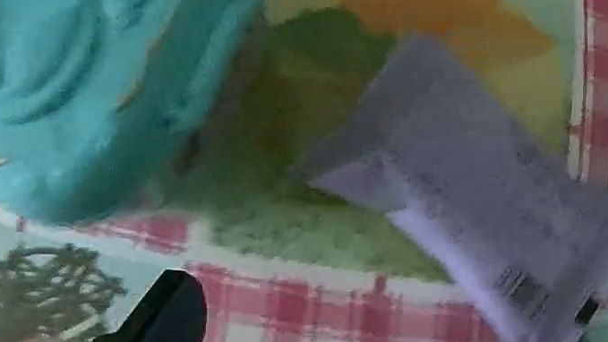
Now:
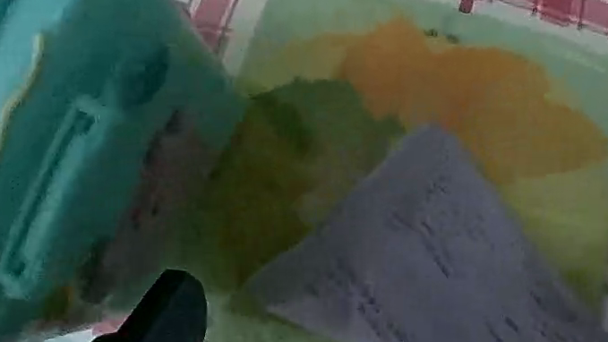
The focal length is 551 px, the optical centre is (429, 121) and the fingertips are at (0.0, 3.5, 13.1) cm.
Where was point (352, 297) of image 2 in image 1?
[383, 155]
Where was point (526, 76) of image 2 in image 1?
out of view
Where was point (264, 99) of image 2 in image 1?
[281, 29]
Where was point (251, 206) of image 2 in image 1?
[285, 112]
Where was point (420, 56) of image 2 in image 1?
out of view
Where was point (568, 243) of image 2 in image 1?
[532, 117]
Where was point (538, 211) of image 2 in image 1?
[506, 94]
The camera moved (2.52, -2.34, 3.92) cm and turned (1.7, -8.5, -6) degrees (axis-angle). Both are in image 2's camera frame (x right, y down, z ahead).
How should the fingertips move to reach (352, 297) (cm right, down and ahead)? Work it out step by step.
In image 1: (383, 155)
Lens distortion: small
Without the rotation = (383, 155) rotated by (-1.7, 8.5, 6) degrees = (461, 171)
Parallax in y = 171 - 297 = -126 px
Pixels from centre = 171 - 121 = 50 px
Depth = (focal length · move down - pixels from centre · move ahead) / parallax = (551 · (-2.34) - 50 · 3.92) / (-126) = (-1289.34 - 196) / (-126) = -1485.34 / (-126) = 11.8 cm
Right of the camera = (x - centre x) · depth / focal length = (352 - 429) · 11.8 / 551 = -1.6 cm
Down from the camera = (y - centre y) · depth / focal length = (297 - 121) · 11.8 / 551 = 3.8 cm
From the fingertips = (right, down, depth) - fingertips = (-1.6, 3.8, 11.8) - (0.0, 3.5, 13.1) = (-1.6, 0.3, -1.3) cm
Between the fingers? yes
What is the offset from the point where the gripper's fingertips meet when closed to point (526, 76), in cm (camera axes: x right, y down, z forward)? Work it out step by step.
In image 1: out of view, so can't triangulate
Depth ≈ 15.3 cm
Right of the camera = (x - centre x) · depth / focal length = (526 - 429) · 15.3 / 551 = 2.7 cm
Down from the camera = (y - centre y) · depth / focal length = (76 - 121) · 15.3 / 551 = -1.2 cm
From the fingertips = (right, down, depth) - fingertips = (2.7, -1.2, 15.3) - (0.0, 3.5, 13.1) = (2.7, -4.7, 2.2) cm
Between the fingers? no
